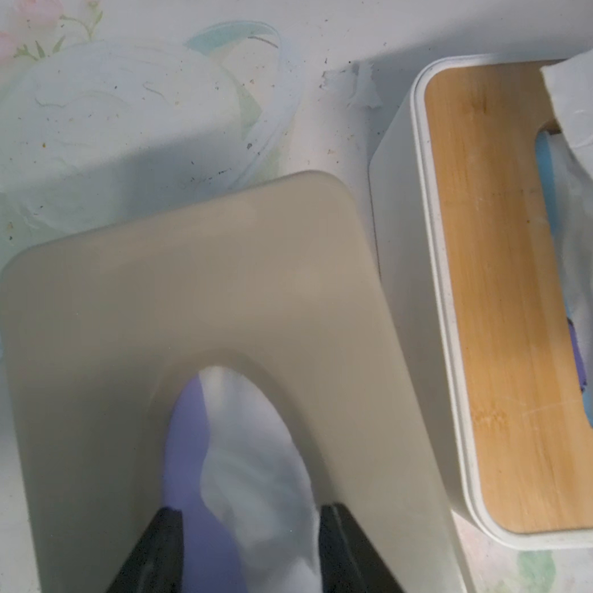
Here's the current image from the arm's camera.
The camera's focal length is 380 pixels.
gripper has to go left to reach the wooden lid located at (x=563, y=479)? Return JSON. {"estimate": false}
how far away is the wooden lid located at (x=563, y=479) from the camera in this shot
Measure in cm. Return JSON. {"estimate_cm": 13.4}
